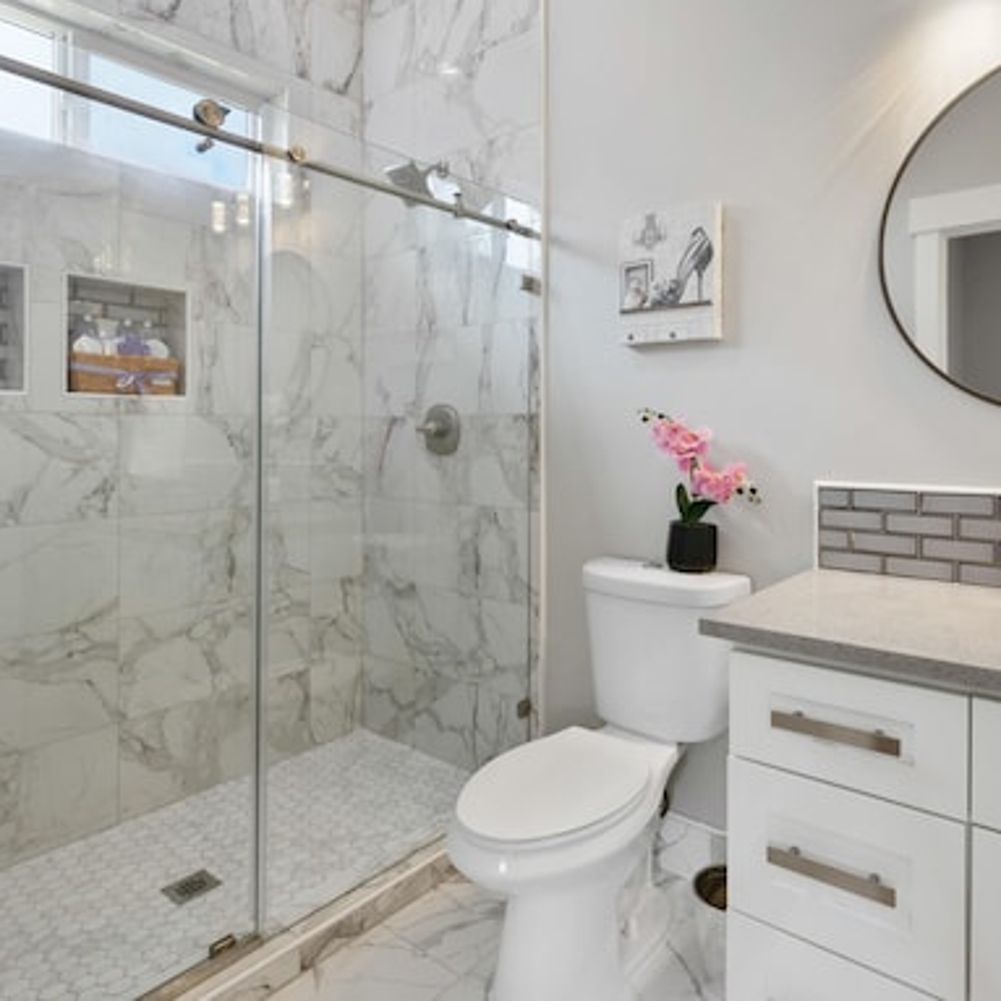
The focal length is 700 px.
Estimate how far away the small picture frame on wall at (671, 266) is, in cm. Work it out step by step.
Edges: (673, 208), (673, 343)
Real span ≈ 35.6 cm
Span in the image = 343 - 208 = 135 px
Distance = focal length · real span / span in the image = 700 · 35.6 / 135 = 184.6 cm
